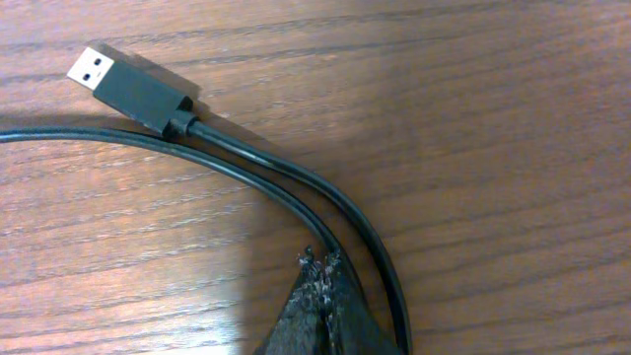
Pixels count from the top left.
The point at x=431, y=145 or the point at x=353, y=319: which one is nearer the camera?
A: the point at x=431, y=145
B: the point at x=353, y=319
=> B
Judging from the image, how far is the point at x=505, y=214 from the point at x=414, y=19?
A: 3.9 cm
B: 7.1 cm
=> B
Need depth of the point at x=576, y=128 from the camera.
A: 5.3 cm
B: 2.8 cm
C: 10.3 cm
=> C
